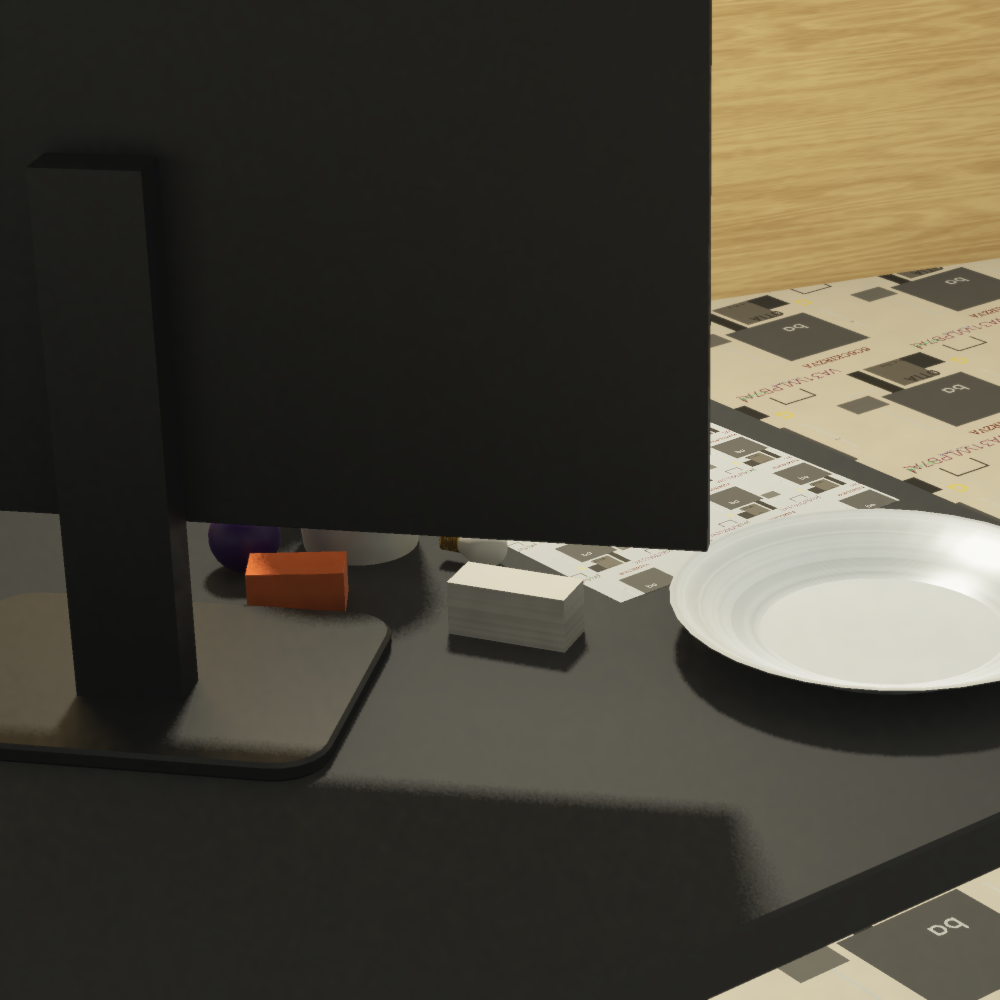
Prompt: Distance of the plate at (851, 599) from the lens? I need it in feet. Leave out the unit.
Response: 4.8

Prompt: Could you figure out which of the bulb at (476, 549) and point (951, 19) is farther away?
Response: point (951, 19)

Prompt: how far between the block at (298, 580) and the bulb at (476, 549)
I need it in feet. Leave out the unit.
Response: 0.3

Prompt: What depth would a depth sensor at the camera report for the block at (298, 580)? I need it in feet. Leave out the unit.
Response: 4.8

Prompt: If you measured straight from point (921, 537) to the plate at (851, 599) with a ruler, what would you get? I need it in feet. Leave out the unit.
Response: 0.2

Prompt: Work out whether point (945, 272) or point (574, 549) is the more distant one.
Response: point (945, 272)

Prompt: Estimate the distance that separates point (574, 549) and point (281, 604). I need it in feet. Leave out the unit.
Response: 0.6

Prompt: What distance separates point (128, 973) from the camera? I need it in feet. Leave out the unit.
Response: 3.8

